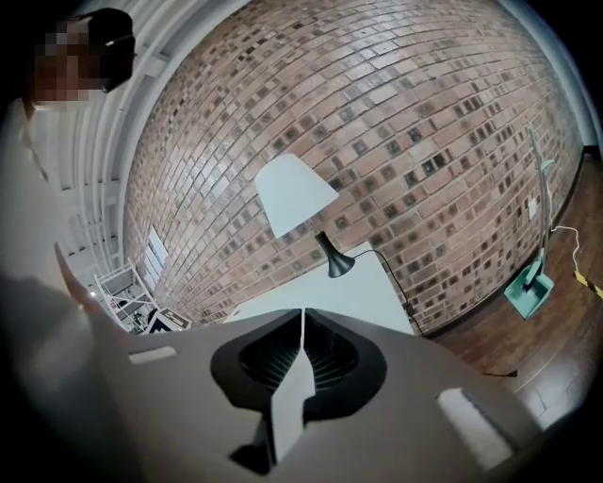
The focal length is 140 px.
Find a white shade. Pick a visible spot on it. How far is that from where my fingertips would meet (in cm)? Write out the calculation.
Where the fingertips would meet: pixel (293, 306), depth ≈ 10.7 cm
White shade: pixel (292, 191), depth ≈ 31.6 cm
Ahead = object depth - fingertip depth = 31.6 - 10.7 = 20.9 cm
Right of the fingertips ≈ -1.5 cm
Down from the fingertips ≈ -16.3 cm
Straight-line distance = √(ahead² + right² + down²) = √(20.9² + (-1.5)² + (-16.3)²) = 26.5 cm
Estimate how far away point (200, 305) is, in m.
0.967
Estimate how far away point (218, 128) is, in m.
0.490
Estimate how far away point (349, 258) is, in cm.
42.8
